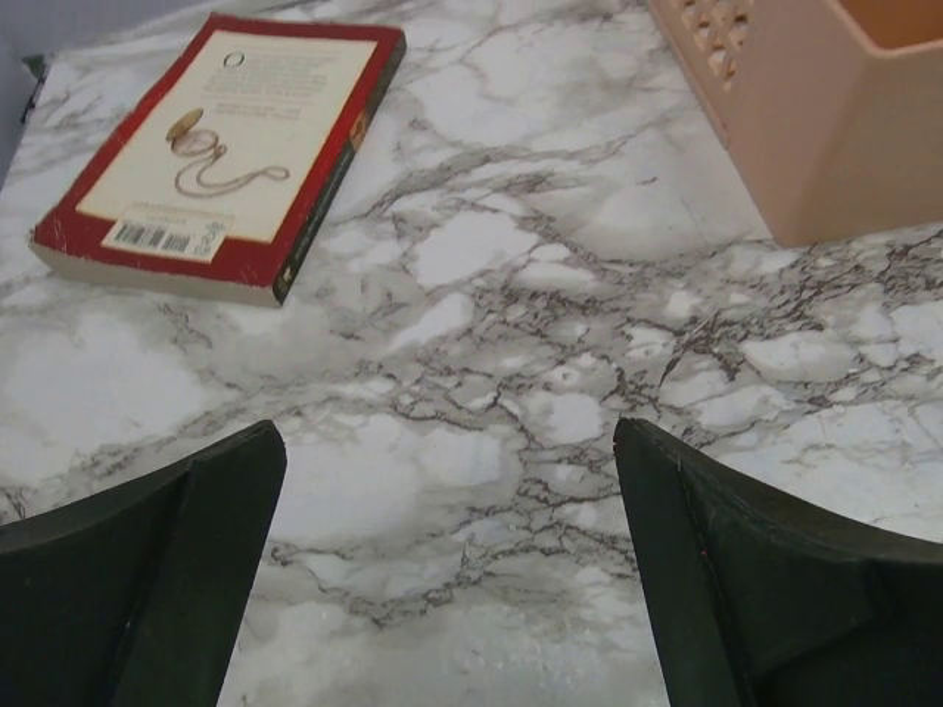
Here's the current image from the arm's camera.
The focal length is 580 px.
> If I crop the image to keep only what lies right of the gripper, will the red-edged book still be in the crop?
no
> Which way should the gripper move sideways to back away from the red-edged book, right or left, from the camera's view?
right
> Suppose a sheet of paper hides the photo's left half. Would most of the peach desk organizer @ [819, 92] be hidden?
no
